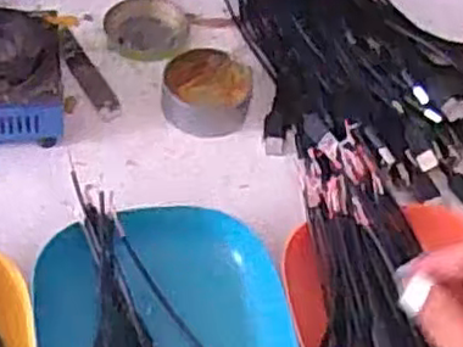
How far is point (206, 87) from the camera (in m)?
0.576
